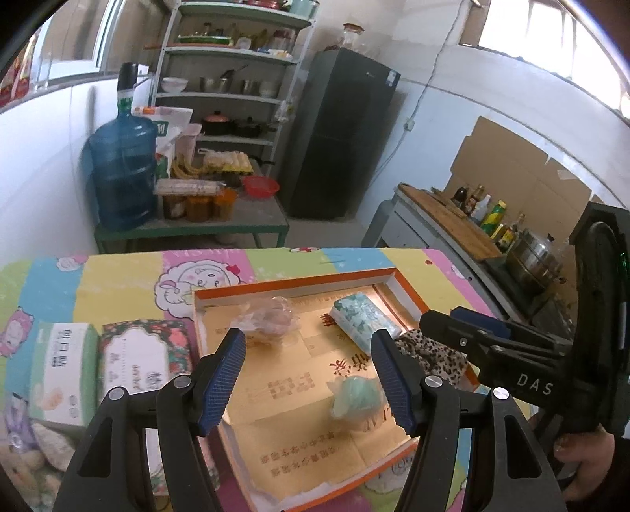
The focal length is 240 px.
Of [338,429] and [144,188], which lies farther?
[144,188]

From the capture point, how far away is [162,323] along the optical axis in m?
0.174

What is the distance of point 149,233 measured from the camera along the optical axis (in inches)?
29.72

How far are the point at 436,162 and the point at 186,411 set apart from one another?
1897mm

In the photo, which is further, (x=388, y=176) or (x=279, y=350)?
(x=388, y=176)

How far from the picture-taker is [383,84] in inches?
54.54

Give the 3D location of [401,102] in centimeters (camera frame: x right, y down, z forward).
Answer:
(78.1, -144.2, 163.0)

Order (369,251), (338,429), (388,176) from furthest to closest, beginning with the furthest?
(388,176) > (369,251) > (338,429)

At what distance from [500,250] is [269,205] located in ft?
4.136

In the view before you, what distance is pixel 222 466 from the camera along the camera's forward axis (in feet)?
0.461

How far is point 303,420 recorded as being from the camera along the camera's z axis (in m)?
0.193

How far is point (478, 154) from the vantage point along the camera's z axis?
1142 mm

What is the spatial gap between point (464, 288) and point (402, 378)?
0.492 metres

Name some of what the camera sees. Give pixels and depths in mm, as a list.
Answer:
- orange-rimmed cardboard tray (299, 284): 298 mm
- leopard-print cloth (433, 355): 255 mm
- green-white tissue pack (360, 318): 271 mm

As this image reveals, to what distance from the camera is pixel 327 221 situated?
7.291 ft

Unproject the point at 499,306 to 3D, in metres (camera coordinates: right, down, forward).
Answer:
(0.725, 0.140, 0.719)

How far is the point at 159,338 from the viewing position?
6.36 inches

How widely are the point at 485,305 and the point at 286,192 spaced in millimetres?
1872
